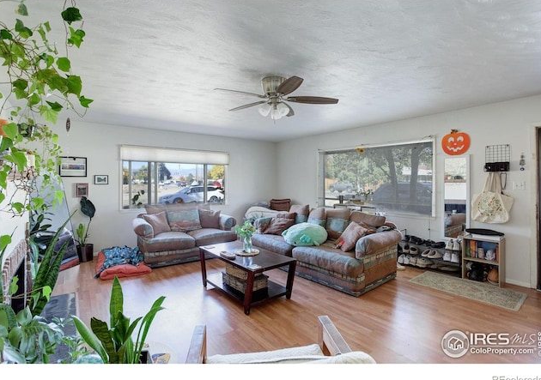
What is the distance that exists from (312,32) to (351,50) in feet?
1.41

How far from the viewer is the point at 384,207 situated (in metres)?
5.04

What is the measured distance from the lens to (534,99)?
3.32m

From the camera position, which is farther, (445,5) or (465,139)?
(465,139)

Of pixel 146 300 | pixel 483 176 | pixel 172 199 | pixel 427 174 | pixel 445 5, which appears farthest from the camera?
pixel 172 199

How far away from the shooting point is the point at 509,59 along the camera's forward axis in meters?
2.32

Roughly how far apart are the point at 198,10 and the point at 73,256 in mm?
4316

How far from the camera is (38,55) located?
2.49 ft

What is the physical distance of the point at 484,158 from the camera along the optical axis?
3.75 metres

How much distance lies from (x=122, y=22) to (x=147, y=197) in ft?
13.6

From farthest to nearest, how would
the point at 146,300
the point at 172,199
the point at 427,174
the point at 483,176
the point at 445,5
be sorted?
the point at 172,199 → the point at 427,174 → the point at 483,176 → the point at 146,300 → the point at 445,5

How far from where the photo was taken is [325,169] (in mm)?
6161

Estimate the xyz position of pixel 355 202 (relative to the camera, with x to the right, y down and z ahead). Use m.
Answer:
(1.69, 0.26, 5.44)

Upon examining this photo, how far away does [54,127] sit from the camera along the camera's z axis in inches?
180

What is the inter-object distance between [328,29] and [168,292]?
320cm

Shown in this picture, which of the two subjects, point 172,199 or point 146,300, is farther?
point 172,199

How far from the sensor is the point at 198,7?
1.65 metres

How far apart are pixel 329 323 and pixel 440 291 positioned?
8.34 feet

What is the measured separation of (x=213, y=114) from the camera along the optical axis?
422cm

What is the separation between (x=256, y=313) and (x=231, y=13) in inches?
102

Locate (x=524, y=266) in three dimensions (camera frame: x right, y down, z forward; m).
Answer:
(3.21, 0.97, 3.44)

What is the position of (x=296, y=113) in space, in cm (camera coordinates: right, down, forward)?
(40, -117, 418)

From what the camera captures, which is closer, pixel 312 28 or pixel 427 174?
pixel 312 28
